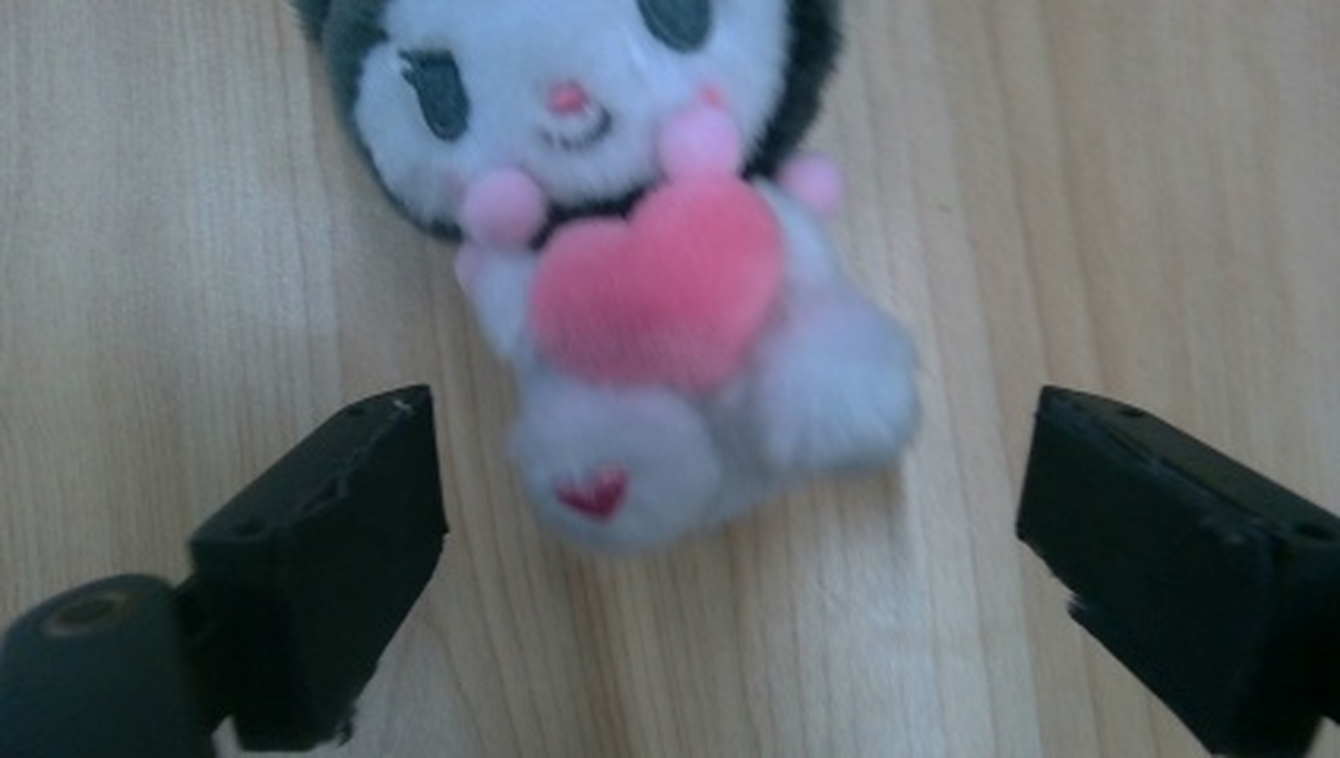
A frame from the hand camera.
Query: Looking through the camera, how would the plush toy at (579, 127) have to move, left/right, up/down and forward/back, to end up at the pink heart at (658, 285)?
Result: 1.0 cm to the right, then 2.0 cm down, then 0.7 cm back
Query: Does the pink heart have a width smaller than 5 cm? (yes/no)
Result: yes
